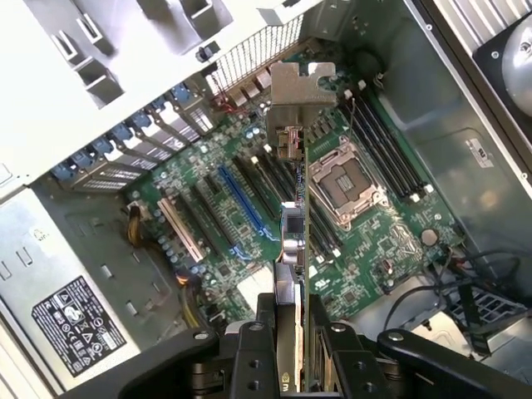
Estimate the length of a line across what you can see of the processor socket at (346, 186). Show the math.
Actual size ≈ 8.2 cm
Edges: (324, 156), (364, 210)
Size in the image = √((364 - 324)² + (210 - 156)²) = 67 px
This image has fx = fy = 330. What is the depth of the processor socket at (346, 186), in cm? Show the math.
Distance = focal length × actual size / size in the image = 330 × 8.2 / 67 = 40.4 cm
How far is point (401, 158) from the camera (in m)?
0.398
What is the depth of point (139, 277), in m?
0.327
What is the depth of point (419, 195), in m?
0.386
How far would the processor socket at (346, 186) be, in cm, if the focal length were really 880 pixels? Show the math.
Distance = focal length × actual size / size in the image = 880 × 8.2 / 67 = 107.7 cm
